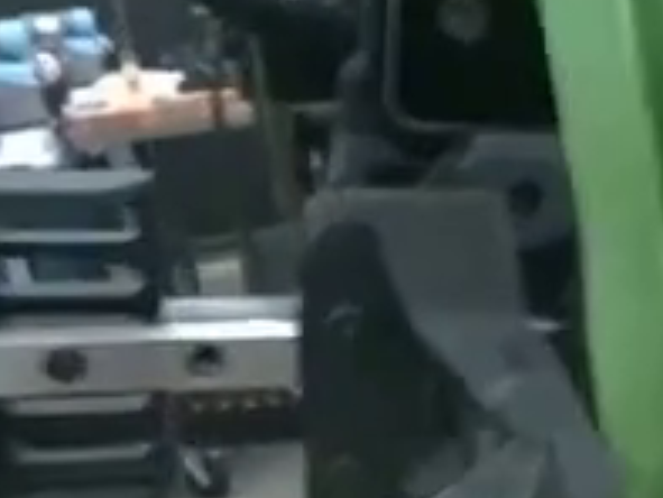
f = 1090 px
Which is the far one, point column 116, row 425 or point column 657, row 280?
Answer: point column 116, row 425
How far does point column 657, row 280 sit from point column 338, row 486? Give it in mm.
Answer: 81
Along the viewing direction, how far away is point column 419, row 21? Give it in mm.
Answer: 197
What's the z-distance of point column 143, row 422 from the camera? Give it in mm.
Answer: 198
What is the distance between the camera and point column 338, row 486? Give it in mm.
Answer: 174
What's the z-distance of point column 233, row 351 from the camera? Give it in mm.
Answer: 190
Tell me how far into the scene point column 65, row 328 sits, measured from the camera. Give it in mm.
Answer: 194
